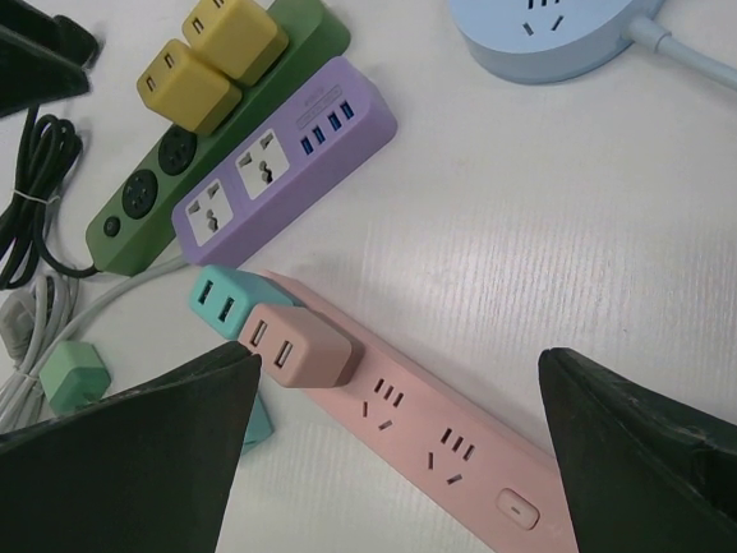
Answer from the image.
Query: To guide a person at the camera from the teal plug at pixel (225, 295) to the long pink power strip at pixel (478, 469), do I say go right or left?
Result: Right
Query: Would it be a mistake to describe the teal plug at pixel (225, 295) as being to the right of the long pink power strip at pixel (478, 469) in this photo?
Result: Yes
